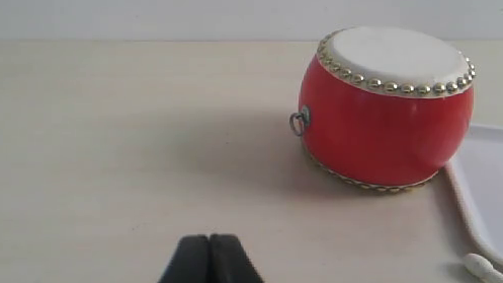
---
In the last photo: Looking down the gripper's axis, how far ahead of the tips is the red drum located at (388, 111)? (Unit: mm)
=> 255mm
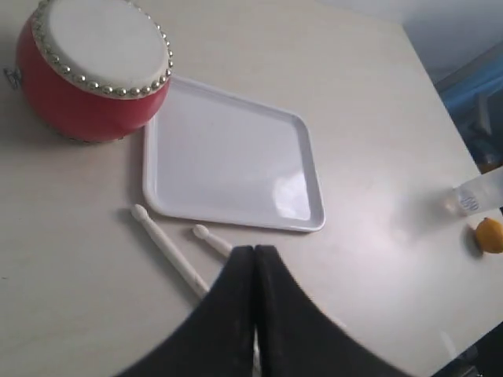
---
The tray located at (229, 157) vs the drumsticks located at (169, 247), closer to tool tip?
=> the drumsticks
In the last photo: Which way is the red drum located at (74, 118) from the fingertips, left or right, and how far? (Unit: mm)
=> 160mm to the left
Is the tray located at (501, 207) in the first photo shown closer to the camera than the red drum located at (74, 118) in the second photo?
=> no
